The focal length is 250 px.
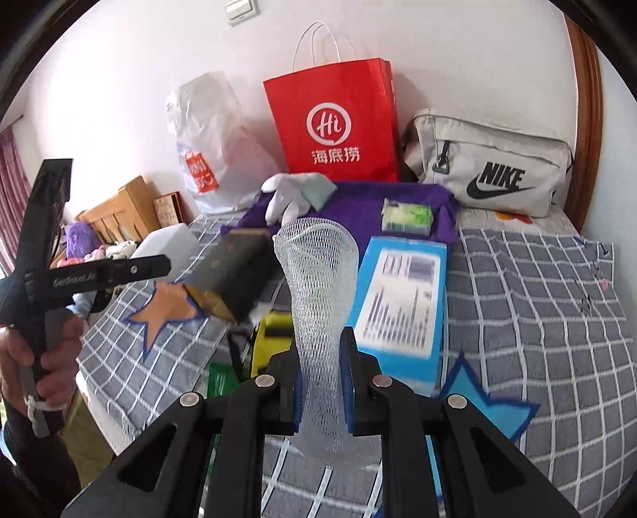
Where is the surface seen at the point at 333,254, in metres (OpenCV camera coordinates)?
(0.005, -0.008, 0.121)

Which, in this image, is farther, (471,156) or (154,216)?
(154,216)

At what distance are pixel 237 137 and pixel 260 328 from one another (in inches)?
15.47

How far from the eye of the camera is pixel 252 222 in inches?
16.57

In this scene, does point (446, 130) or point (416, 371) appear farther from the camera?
point (446, 130)

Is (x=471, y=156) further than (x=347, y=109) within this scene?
No

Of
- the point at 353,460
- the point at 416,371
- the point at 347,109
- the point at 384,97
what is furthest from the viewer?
the point at 347,109

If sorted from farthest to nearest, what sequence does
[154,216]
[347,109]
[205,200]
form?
[154,216], [205,200], [347,109]

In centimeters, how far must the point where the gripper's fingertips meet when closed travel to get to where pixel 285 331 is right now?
12.5

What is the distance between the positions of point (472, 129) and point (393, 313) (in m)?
0.365

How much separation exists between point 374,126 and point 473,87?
26.5 cm

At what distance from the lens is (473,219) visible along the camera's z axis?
0.363 metres

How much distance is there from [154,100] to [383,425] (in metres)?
0.989

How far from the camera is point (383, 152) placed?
0.405 m

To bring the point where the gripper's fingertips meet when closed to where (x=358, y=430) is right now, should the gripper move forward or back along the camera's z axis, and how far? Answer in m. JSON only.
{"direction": "back", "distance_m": 0.064}

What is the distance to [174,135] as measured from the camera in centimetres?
39.4

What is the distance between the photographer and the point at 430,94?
385mm

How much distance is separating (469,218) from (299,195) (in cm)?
31.3

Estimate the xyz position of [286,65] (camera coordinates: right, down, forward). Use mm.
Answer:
(-86, -476, 416)

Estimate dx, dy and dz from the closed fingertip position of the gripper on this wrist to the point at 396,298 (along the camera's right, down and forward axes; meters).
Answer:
(0.063, -0.013, 0.078)

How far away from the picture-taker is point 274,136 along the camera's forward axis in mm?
555

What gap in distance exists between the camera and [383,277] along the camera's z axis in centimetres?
22.8

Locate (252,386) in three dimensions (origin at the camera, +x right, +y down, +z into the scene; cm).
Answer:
(-2.4, 3.9, 7.3)

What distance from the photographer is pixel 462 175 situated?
0.360 metres

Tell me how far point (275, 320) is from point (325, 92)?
1.274 feet

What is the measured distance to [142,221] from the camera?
2.614 feet

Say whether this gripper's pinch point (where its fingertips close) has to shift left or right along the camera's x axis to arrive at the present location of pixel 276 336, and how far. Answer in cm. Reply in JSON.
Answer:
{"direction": "left", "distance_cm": 4.9}
